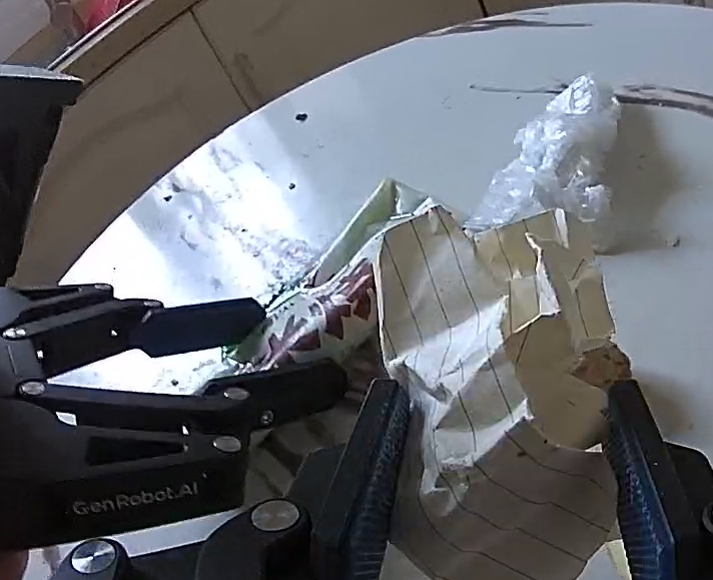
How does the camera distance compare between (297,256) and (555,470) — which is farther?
(297,256)

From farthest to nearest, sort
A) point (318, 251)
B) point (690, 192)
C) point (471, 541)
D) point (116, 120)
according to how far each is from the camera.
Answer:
point (116, 120)
point (318, 251)
point (690, 192)
point (471, 541)

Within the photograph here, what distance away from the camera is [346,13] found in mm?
802

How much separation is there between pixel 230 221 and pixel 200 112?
17.71 inches

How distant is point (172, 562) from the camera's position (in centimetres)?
7.7

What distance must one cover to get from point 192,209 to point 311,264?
0.144m

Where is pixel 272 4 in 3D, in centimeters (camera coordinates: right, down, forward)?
(-12.3, -36.4, 73.9)

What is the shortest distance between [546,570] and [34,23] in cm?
120.9

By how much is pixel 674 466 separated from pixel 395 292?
0.215 ft

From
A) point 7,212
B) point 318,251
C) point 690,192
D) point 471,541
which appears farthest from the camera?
point 318,251

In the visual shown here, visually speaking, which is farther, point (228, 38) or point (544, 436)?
point (228, 38)

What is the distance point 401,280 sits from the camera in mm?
126

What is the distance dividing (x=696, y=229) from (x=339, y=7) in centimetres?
72.7

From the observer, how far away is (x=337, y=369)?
0.189 meters

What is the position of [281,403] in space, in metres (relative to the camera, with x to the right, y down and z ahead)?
(-0.022, 0.032, 0.175)

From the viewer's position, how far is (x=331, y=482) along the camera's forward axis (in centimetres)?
8.8

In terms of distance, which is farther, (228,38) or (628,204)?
(228,38)

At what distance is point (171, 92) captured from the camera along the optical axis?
0.711 metres

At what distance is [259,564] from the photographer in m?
0.071

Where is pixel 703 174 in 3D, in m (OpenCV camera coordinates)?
(0.127, -0.042, 0.198)

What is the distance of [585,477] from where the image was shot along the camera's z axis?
94 mm

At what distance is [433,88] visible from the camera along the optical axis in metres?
0.345

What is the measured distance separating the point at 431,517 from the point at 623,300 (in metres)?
0.116
